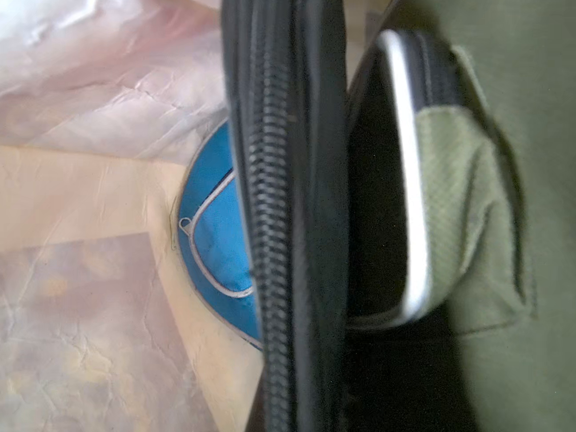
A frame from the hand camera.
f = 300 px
The surface at (x=494, y=106) is at a depth of 7.0 centimetres.
The surface at (x=497, y=274) is at a depth of 6.5 centimetres.
The surface at (x=432, y=160) is at a depth of 6.8 centimetres.
